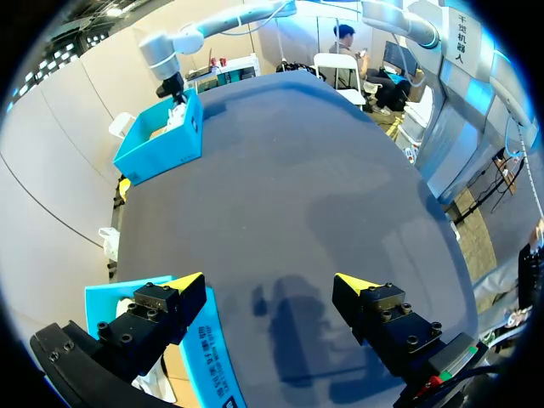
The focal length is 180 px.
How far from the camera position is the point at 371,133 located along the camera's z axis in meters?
0.514

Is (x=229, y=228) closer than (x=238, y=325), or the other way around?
(x=238, y=325)

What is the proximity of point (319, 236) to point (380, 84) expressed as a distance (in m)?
2.181

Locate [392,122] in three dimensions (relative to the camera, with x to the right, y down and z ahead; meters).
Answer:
(1.555, -1.090, 1.713)

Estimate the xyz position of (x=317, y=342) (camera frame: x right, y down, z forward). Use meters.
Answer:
(0.088, 0.251, 0.258)

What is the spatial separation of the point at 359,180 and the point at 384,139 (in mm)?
237

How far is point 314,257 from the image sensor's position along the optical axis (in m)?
0.346

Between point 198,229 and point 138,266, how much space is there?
0.708 feet

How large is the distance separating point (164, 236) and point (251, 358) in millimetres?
360

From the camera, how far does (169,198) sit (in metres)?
0.476

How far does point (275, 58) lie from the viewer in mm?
1770

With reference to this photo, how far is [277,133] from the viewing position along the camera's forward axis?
21.75 inches

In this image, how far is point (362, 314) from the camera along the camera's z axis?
6.8cm

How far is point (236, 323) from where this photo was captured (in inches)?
11.62

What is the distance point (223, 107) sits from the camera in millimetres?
712

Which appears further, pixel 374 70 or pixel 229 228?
pixel 374 70

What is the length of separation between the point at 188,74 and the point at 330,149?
181.4 centimetres

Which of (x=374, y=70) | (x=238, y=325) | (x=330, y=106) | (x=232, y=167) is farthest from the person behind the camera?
(x=374, y=70)

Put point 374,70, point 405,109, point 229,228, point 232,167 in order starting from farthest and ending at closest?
point 374,70 → point 405,109 → point 232,167 → point 229,228

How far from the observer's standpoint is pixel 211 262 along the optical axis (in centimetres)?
36.6

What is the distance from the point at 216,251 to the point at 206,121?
0.570 metres

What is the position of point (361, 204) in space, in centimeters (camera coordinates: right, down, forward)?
(21.7, -0.9, 38.9)

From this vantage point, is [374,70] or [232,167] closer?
[232,167]
